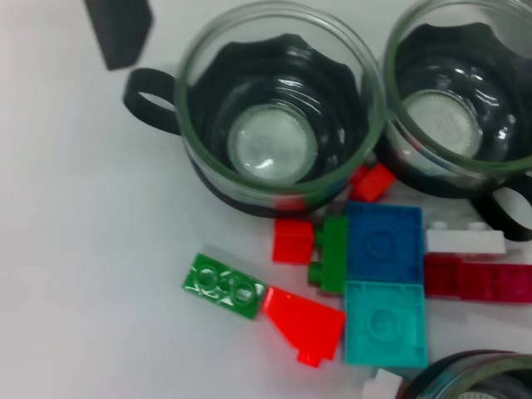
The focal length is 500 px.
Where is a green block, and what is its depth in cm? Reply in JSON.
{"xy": [211, 280], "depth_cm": 20.4}
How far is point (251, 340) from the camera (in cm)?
20.5
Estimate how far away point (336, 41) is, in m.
0.20
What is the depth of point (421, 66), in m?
0.22
